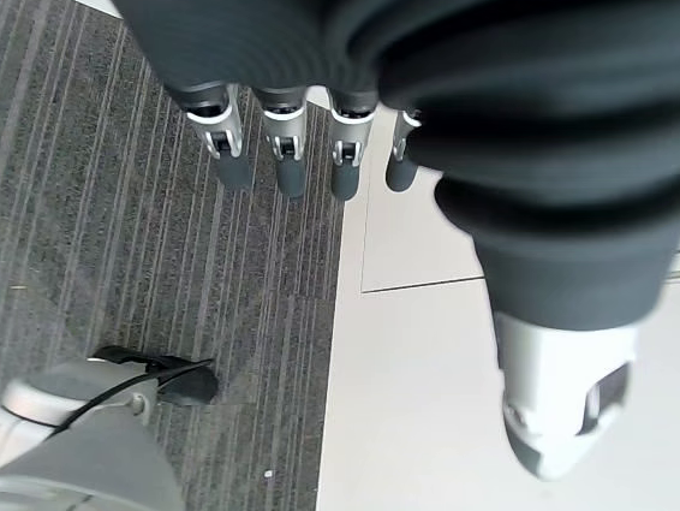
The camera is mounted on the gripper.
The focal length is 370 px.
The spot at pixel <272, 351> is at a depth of 71.3 centimeters.
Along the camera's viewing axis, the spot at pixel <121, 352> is 58.7 centimeters out.
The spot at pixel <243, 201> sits 73.4 centimeters from the camera.
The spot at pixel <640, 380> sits 30.3 centimeters from the camera.
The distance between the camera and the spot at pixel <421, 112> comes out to 6.2 centimeters.
